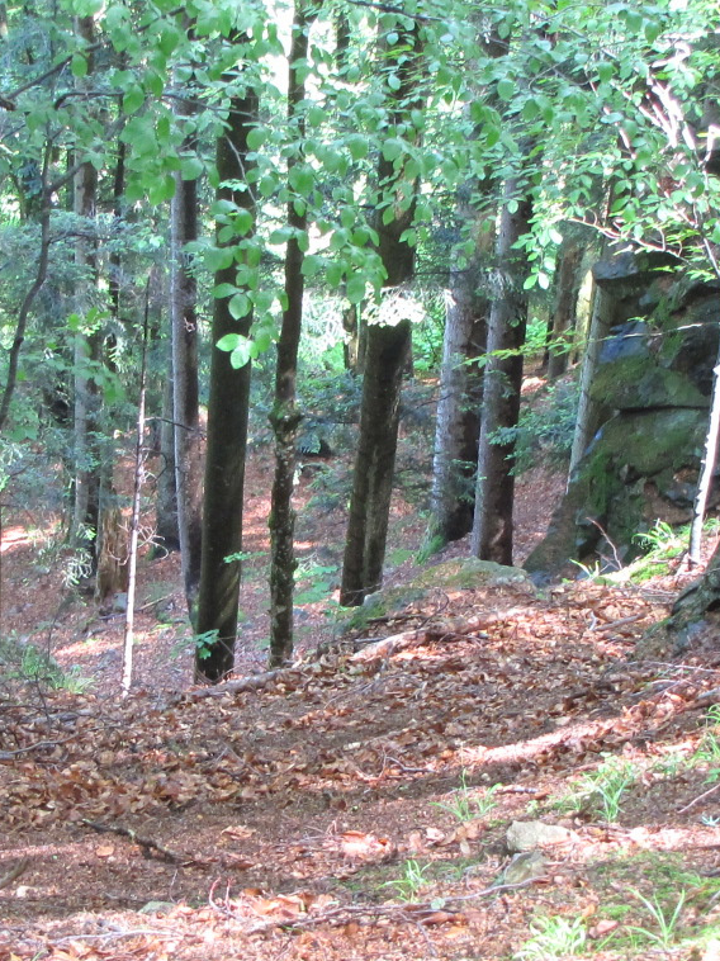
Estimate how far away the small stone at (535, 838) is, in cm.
429.7
